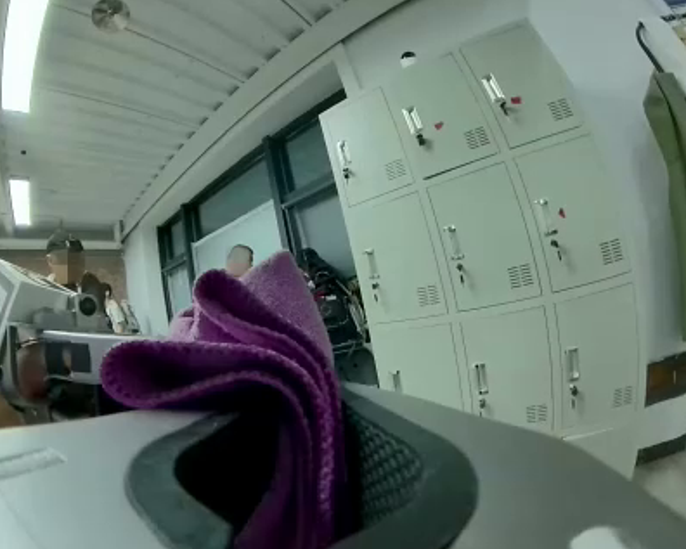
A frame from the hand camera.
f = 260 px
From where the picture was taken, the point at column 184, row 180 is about 260.1 cm away.
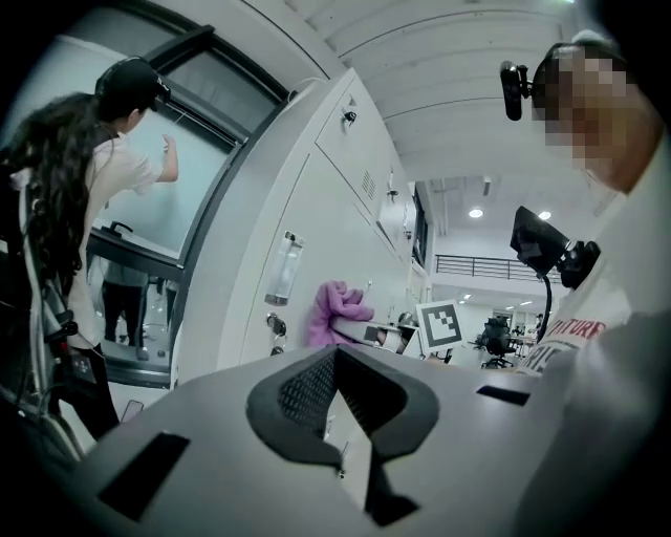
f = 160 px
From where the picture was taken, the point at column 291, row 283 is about 24.5 cm away.
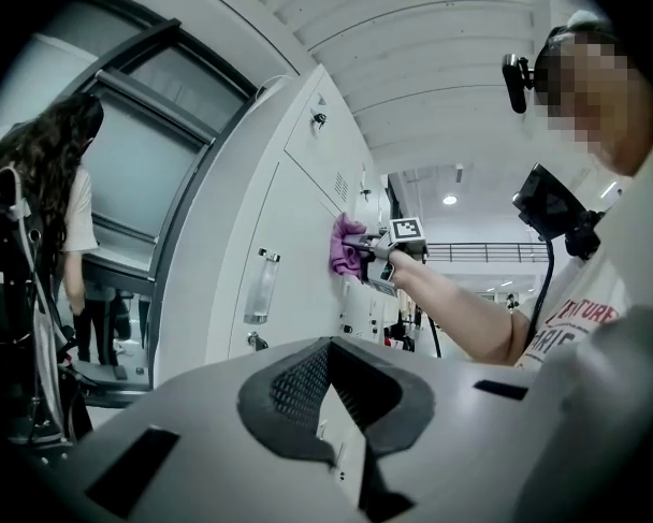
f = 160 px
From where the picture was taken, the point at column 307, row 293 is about 32.2 cm away.
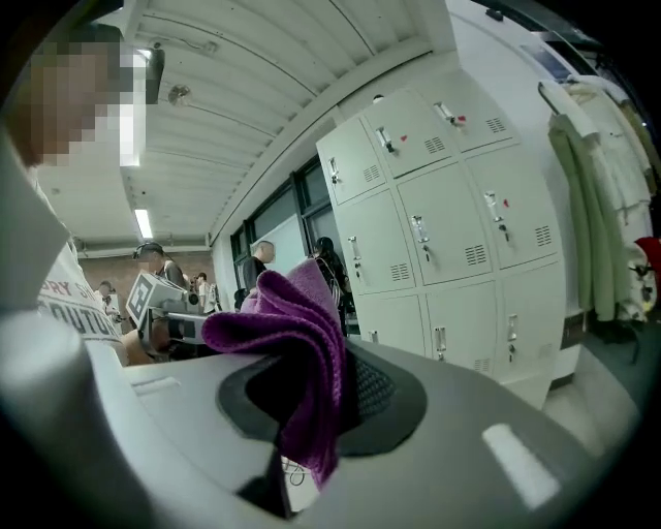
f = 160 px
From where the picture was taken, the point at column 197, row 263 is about 370.8 cm away.
